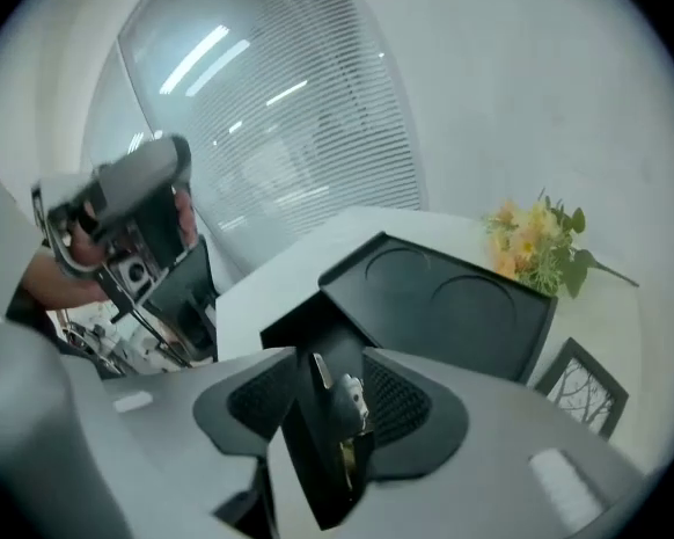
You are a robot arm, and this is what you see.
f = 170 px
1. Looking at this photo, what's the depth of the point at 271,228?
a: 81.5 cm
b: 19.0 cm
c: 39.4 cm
a
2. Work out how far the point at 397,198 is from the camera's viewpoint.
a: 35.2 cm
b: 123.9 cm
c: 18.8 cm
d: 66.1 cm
d
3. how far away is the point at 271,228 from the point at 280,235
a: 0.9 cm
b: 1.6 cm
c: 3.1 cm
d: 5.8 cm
d
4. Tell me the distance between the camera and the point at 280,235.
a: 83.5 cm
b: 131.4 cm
a
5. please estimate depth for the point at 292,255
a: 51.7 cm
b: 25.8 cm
a
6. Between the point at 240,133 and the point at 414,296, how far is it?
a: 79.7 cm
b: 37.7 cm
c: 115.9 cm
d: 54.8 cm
a
